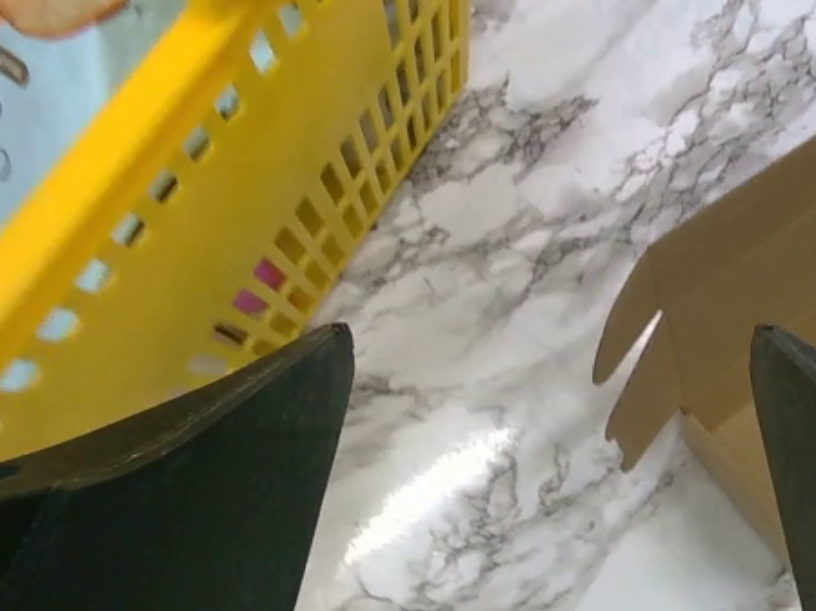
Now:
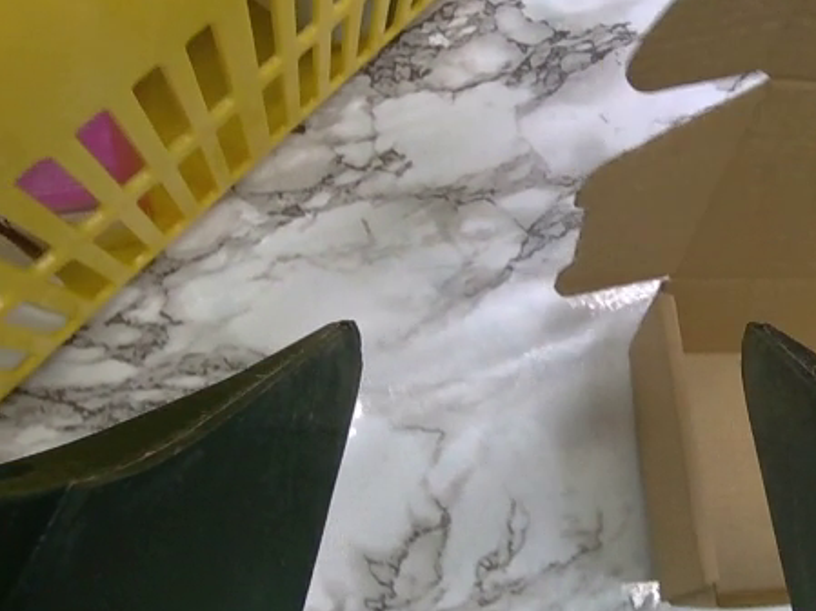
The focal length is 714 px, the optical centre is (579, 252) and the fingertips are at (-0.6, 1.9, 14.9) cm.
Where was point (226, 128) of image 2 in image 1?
[326, 244]
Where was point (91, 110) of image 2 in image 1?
[257, 259]
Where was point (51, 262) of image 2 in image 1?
[250, 342]
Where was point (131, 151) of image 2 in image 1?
[278, 273]
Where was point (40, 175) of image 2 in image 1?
[239, 298]
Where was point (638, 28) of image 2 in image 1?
[594, 97]
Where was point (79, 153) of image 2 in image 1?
[255, 282]
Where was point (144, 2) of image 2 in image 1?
[271, 202]
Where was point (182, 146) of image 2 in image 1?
[304, 262]
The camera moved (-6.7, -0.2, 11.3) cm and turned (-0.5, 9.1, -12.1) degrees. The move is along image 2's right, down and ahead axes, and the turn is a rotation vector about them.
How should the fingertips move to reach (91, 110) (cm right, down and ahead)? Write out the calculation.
Same point in image 1: (257, 259)
Lens distortion: small
Without the rotation = (257, 259) rotated by (0.5, -9.1, 12.1) degrees = (116, 167)
Parallax in y = 167 - 110 = 57 px
Pixels from centre = 167 - 252 = -85 px
Depth = (focal length * move down - pixels from centre * move ahead) / parallax = (714 * (-0.2) - (-85) * 11.3) / 57 = (-142.8 - (-960.5)) / 57 = 817.7 / 57 = 14.3 cm
Right of the camera ~ -9.9 cm
Down from the camera ~ -2.9 cm
Offset = (right, down, depth) - fingertips = (-9.9, -2.9, 14.3) - (-0.6, 1.9, 14.9) = (-9.3, -4.8, -0.6) cm
Would closing now pinch that exact spot? no
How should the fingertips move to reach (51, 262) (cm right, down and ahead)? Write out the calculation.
Same point in image 1: (250, 342)
Lens distortion: small, but the point shifts too little to triangulate reliably
Depth by eye ~ 17.8 cm
Right of the camera = (x - centre x) * depth / focal length = (51 - 579) * 17.8 / 714 = -13.2 cm
Down from the camera = (y - centre y) * depth / focal length = (262 - 252) * 17.8 / 714 = 0.2 cm
Offset = (right, down, depth) - fingertips = (-13.2, 0.2, 17.8) - (-0.6, 1.9, 14.9) = (-12.6, -1.7, 2.9) cm
Would closing now pinch that exact spot? no
